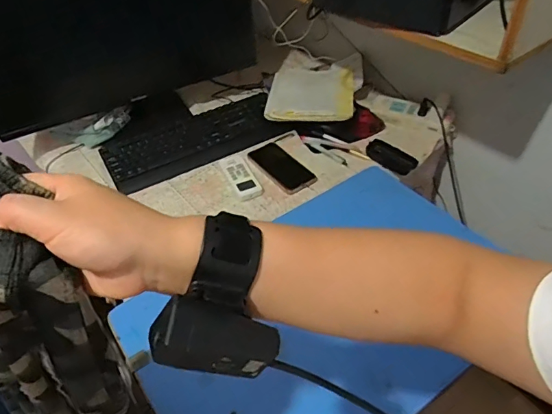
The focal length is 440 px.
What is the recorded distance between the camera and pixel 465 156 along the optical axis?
45.98 inches

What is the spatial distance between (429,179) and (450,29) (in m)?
0.480

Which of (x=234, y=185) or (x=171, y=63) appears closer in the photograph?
(x=234, y=185)

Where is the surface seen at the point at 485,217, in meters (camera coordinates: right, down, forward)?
(0.564, 0.029, 1.220)

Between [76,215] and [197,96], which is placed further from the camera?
[197,96]

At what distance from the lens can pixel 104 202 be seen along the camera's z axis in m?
0.251

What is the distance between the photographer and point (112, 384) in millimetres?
304

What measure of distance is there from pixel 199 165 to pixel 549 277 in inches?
33.79

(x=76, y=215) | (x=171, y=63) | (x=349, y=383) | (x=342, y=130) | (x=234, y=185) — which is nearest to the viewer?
(x=76, y=215)

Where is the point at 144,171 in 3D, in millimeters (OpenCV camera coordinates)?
(-298, -80, 994)

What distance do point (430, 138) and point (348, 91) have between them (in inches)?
9.80

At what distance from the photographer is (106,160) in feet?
3.321

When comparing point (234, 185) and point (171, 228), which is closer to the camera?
point (171, 228)

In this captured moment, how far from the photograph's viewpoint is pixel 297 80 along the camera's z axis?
3.864 ft

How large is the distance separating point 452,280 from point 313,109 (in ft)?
2.603

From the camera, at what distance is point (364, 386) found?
0.629 metres

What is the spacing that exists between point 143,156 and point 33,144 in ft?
1.127

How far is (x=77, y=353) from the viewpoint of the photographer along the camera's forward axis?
267 mm

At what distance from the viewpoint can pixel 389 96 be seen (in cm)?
116.8

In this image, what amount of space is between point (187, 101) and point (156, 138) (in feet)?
0.615

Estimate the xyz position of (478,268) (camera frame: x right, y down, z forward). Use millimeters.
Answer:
(127, 39, 283)

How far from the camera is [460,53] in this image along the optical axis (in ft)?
2.228

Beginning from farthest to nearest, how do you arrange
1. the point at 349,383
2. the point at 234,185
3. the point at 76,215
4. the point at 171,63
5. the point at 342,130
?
the point at 171,63
the point at 342,130
the point at 234,185
the point at 349,383
the point at 76,215
